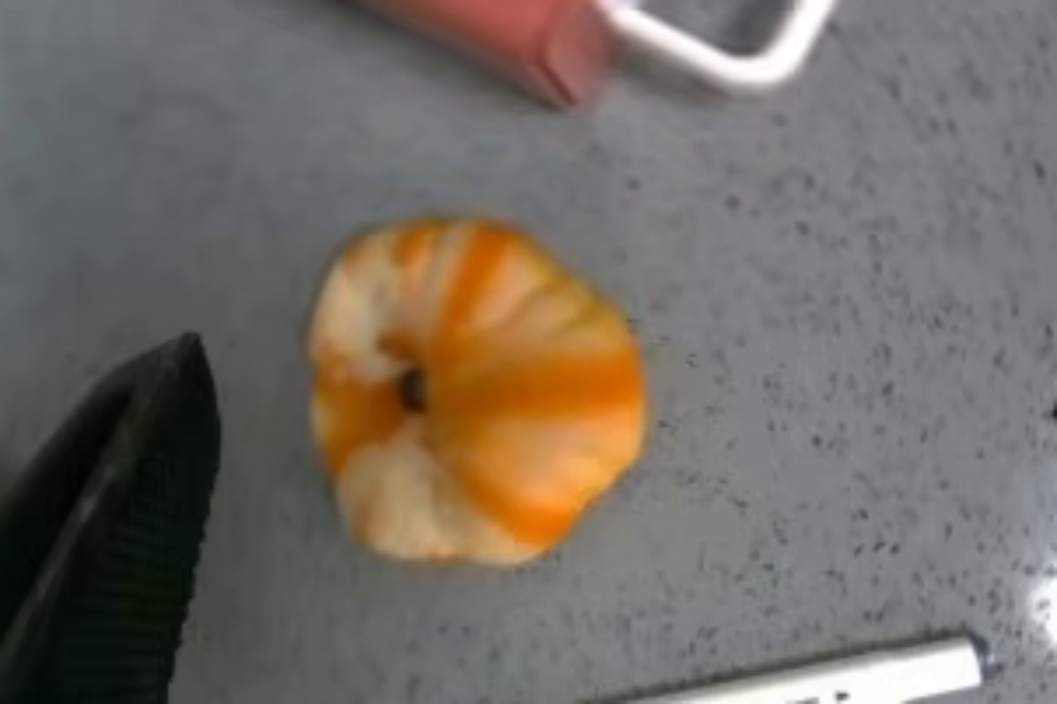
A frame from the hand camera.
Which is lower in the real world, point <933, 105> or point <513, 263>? point <933, 105>
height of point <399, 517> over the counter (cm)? 2.6
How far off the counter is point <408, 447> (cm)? 2.5
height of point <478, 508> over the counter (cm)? 4.0
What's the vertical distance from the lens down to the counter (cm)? 35.6
